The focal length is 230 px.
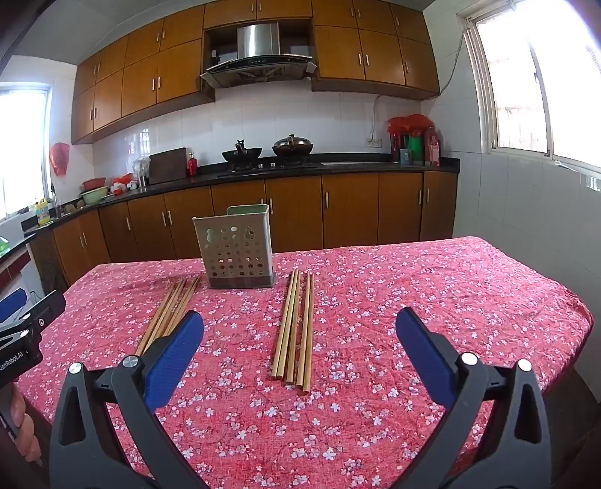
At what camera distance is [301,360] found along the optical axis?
0.846ft

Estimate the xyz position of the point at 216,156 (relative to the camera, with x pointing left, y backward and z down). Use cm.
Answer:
(78.0, -195.3, -82.0)

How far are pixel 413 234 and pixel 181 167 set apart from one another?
7.016 feet

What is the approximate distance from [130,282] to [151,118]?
217.7cm

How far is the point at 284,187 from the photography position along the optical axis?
1.539 m

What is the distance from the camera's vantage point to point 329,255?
1.814 ft

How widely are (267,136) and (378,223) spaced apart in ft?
4.041

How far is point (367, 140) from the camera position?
1989 millimetres

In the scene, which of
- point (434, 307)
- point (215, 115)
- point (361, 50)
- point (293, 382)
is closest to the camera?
point (293, 382)

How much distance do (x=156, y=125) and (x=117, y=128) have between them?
46.4 centimetres

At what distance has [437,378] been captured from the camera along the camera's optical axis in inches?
2.46

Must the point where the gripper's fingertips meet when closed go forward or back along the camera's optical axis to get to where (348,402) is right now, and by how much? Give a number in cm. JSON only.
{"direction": "forward", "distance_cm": 7.1}

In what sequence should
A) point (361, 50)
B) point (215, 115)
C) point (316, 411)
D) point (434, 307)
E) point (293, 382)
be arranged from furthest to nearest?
point (215, 115) → point (361, 50) → point (434, 307) → point (293, 382) → point (316, 411)

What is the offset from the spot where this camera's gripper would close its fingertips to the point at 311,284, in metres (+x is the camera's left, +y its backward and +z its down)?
(-0.020, -0.296, 0.038)

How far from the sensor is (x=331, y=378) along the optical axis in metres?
0.232

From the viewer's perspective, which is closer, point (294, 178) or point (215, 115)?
point (294, 178)

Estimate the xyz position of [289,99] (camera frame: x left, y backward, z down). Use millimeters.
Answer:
(96, -1820, -1319)

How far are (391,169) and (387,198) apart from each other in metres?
0.222

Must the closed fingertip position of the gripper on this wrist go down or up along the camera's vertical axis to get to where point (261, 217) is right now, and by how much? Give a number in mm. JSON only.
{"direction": "up", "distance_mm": 81}

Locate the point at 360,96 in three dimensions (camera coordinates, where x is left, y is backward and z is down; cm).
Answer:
(-57.6, -183.4, -141.3)

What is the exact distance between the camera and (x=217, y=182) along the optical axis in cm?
149.0

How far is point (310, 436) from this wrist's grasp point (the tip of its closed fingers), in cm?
15.0

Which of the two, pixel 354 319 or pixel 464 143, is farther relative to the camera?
pixel 464 143

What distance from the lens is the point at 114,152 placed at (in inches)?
71.26

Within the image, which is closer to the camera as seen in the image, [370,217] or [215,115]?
[370,217]

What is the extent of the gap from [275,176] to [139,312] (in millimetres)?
1310

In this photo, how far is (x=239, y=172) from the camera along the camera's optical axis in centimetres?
163.3
